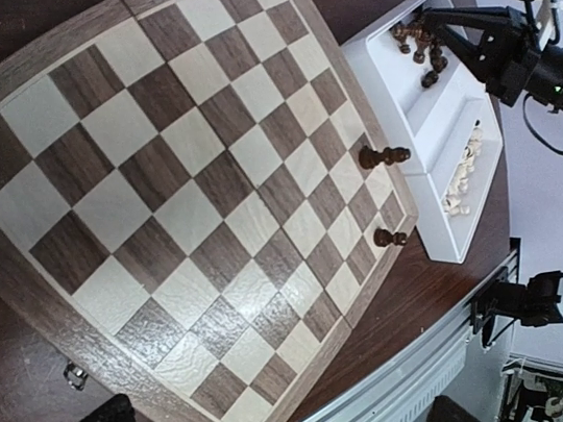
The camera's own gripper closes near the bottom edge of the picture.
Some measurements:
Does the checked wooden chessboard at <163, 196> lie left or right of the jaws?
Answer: Left
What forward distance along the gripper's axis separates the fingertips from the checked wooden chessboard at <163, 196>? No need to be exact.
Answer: 11 centimeters
